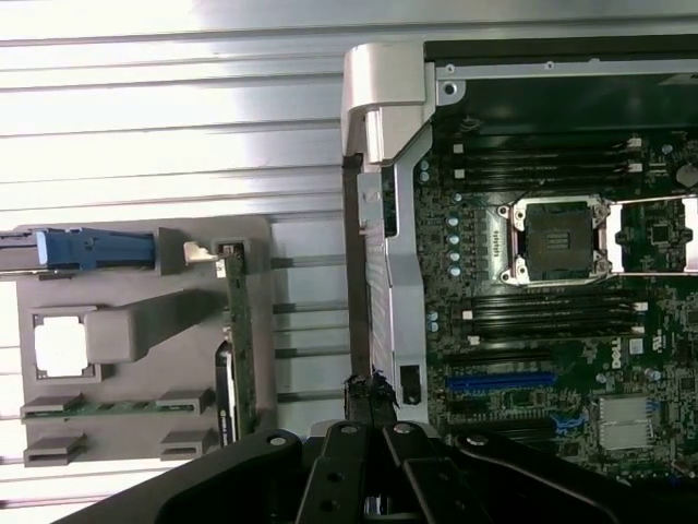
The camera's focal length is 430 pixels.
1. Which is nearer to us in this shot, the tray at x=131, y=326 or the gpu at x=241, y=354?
tray
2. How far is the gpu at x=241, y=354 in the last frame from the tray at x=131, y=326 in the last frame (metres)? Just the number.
0.093
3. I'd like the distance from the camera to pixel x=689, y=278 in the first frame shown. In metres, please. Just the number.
0.370
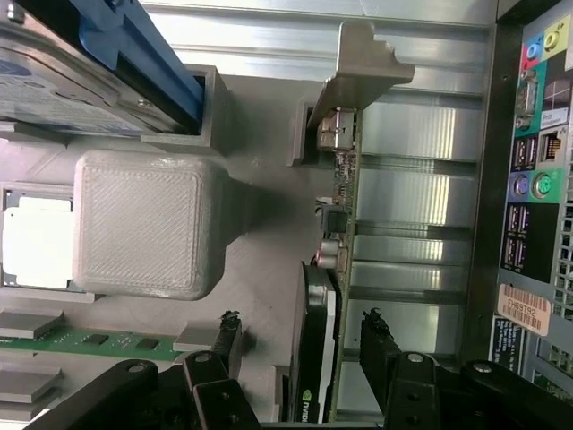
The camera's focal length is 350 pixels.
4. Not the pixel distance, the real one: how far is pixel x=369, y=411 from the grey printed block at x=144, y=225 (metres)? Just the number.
0.210
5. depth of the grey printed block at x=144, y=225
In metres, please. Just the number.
0.066
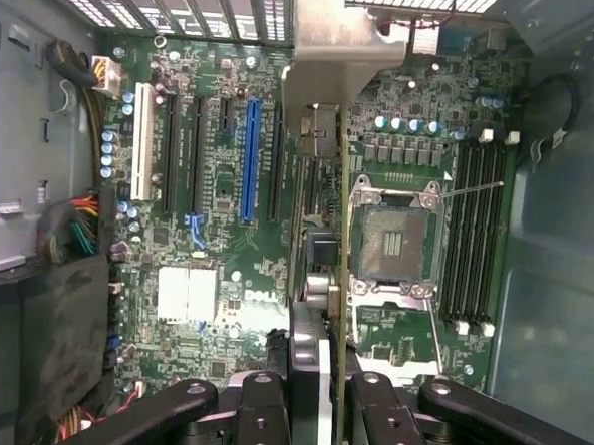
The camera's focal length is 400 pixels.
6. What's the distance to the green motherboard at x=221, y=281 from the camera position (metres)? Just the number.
0.313
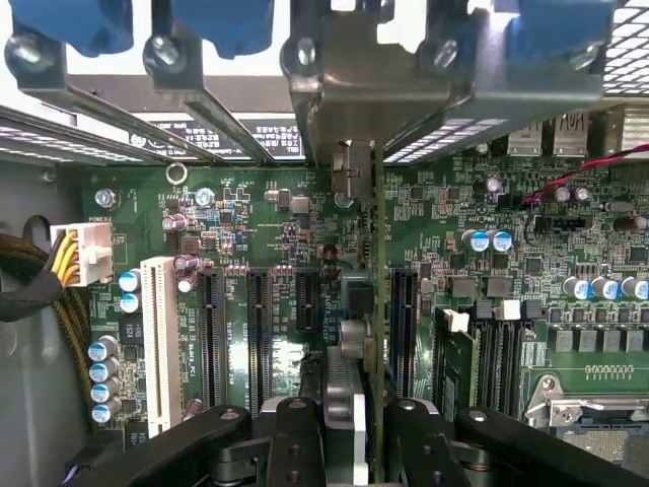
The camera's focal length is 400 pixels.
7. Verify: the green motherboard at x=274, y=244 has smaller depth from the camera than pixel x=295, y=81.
no
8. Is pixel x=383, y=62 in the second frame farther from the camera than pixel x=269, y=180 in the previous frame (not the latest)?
no
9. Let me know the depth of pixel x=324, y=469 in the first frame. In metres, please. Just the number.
0.087
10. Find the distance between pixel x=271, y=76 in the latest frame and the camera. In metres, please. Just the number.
0.166
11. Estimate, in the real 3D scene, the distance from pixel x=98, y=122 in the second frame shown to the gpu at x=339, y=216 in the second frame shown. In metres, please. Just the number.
0.114
